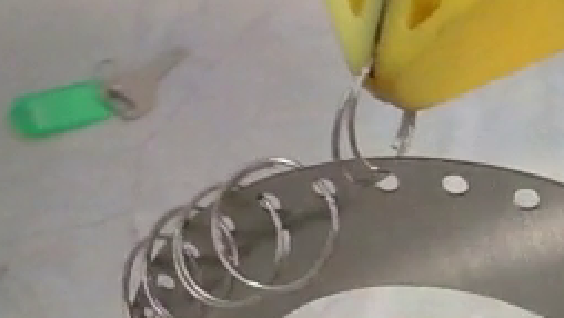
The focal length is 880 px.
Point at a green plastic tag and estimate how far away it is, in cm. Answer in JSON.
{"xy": [52, 112], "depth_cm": 39.3}
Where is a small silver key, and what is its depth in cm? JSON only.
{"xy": [132, 90], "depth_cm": 41.2}
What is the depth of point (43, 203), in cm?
36.7
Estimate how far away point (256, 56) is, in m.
0.44
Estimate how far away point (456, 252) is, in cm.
14.3
